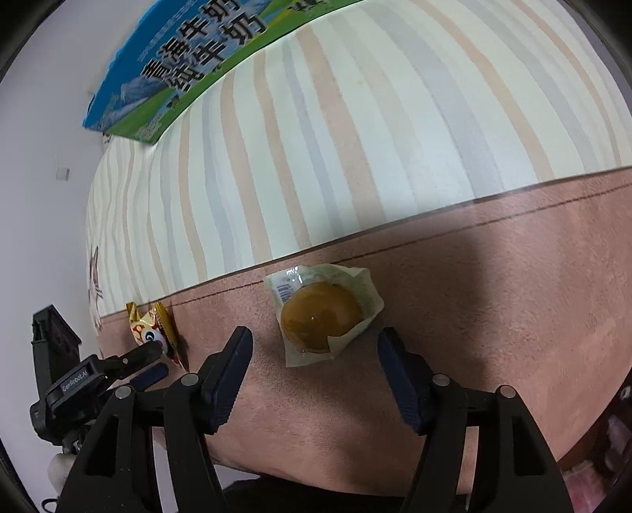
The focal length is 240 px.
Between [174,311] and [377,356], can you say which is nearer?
[377,356]

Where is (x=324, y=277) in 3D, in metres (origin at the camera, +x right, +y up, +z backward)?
(0.004, -0.012, -0.136)

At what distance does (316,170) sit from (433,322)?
0.348ft

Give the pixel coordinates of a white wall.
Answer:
[47, 158]

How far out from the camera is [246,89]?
157 millimetres

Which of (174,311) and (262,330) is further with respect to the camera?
(174,311)

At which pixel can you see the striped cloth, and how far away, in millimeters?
(356,138), 124 millimeters

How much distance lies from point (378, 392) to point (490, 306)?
0.279ft

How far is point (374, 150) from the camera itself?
0.120m

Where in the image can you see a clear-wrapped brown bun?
(322, 318)

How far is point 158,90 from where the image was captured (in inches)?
7.24

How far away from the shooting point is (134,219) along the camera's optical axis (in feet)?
0.796

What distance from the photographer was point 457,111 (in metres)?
0.097

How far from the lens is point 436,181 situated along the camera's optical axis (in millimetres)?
110

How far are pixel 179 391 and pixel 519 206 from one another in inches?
6.59

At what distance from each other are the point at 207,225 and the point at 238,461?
27.0 cm

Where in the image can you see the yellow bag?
[152, 330]

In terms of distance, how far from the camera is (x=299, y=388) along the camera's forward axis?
0.522ft

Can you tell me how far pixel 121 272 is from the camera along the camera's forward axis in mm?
270

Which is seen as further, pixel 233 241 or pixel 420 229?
pixel 233 241

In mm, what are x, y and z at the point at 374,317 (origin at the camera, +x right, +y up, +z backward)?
(32, -33, -128)
